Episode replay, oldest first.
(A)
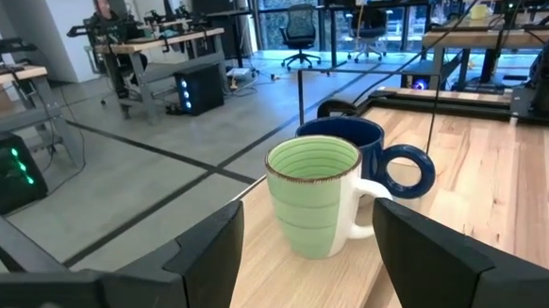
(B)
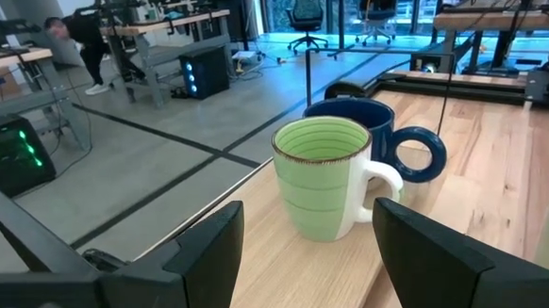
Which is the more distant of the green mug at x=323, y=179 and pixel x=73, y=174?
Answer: pixel x=73, y=174
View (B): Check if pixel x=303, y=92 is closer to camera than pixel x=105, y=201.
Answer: no
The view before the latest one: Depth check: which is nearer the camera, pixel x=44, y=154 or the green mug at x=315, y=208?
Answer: the green mug at x=315, y=208
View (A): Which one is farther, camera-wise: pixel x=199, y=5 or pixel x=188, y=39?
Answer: pixel x=199, y=5
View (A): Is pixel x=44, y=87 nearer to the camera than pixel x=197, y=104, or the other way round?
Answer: pixel x=44, y=87
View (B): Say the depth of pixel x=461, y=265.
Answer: approx. 0.06 metres
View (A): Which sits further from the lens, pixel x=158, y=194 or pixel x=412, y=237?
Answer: pixel x=158, y=194
